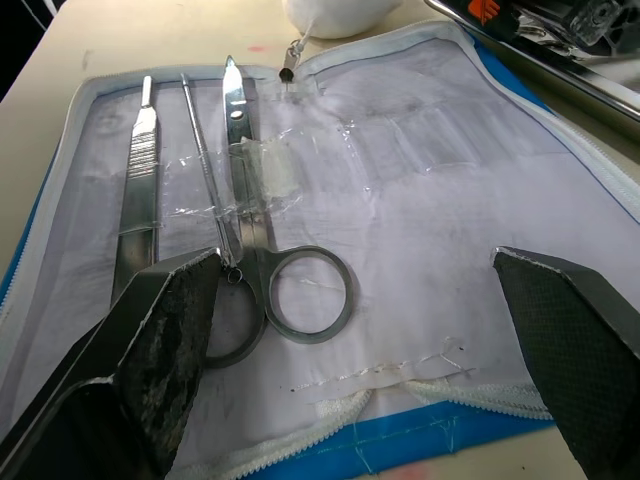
I want to know how far the flat handle at (141,170) is from the camera. Give it in mm.
Maybe 130 mm.
From the camera, how far is the thin probe at (200,149), in mm?
138 mm or so.
Is the distance from the camera to the surface at (431,287) smaller than the distance from the camera to the surface at (409,108)? Write 1 for yes and 0 for no.
1
